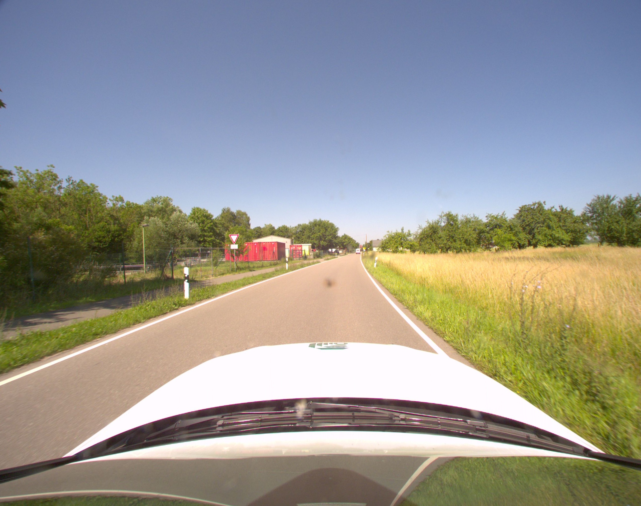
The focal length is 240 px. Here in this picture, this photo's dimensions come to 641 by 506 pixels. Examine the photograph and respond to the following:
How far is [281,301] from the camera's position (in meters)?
7.33

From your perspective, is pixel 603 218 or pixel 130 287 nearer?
pixel 130 287

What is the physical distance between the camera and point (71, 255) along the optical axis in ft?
30.9

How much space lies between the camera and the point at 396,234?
42.5 meters

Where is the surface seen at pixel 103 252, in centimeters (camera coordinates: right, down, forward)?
(-952, 4, 1033)

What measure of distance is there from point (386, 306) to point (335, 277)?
24.1 ft

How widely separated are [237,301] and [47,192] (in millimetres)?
46905

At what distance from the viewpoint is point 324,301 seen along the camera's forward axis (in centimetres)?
725

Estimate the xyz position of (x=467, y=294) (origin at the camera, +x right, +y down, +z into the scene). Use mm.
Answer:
(4245, 1254, 7168)

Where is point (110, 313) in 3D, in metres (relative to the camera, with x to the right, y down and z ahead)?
(-5.04, 1.43, 5.64)

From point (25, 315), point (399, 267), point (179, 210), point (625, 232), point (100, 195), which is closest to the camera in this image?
point (25, 315)

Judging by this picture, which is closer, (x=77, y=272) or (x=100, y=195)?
(x=77, y=272)

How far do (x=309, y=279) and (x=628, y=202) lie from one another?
5130 cm

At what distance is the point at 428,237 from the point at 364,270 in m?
28.4

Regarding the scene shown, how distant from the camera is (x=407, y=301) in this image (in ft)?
22.1

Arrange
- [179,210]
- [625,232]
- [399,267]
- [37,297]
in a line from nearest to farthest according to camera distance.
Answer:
1. [37,297]
2. [399,267]
3. [625,232]
4. [179,210]

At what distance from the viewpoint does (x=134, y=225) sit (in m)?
52.1

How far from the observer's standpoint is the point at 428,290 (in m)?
7.91

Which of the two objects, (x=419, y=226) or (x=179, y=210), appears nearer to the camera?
(x=419, y=226)

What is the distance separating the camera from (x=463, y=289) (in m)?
7.44

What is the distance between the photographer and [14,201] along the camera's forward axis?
116 feet

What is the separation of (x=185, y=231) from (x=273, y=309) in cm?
6162

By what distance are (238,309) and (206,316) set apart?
83 cm
